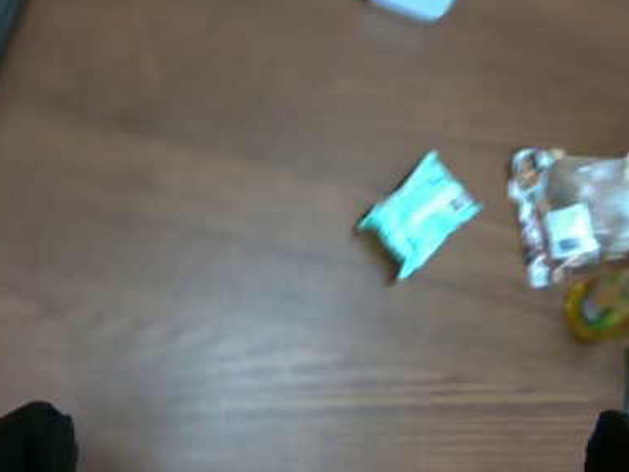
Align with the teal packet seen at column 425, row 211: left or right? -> right
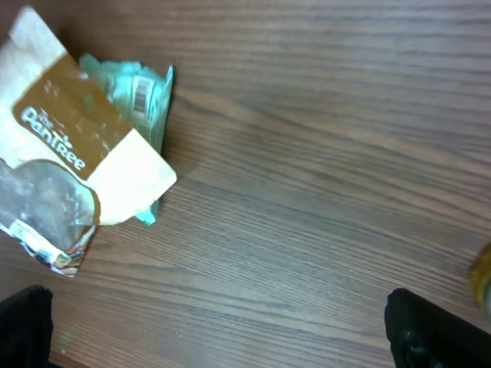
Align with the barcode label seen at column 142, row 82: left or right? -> left
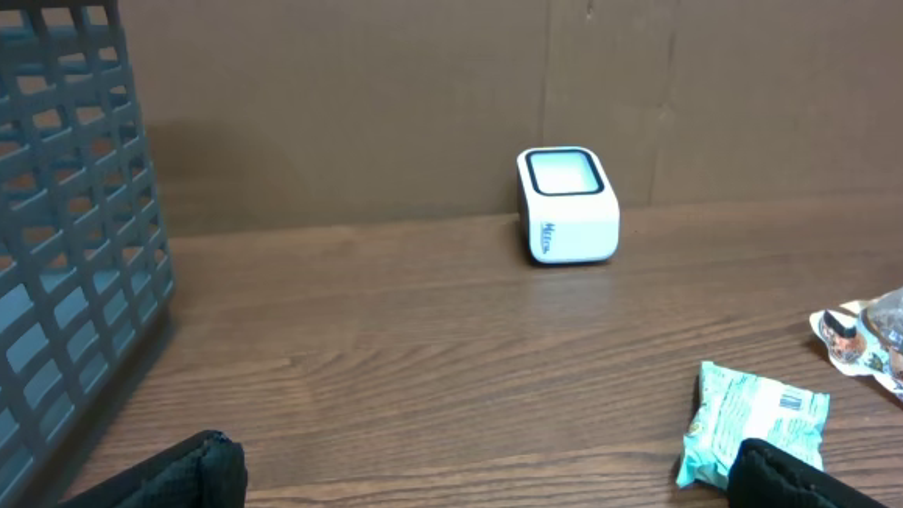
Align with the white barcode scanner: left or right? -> right
